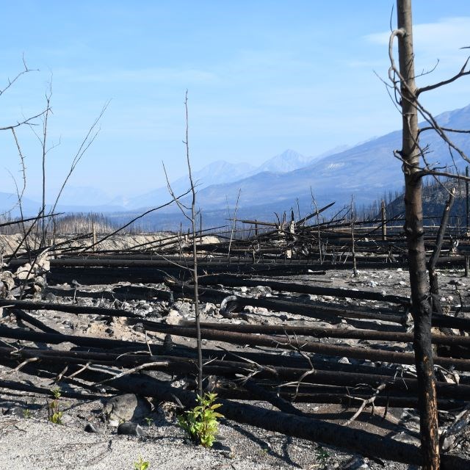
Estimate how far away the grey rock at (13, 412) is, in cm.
471.1
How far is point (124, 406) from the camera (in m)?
4.496
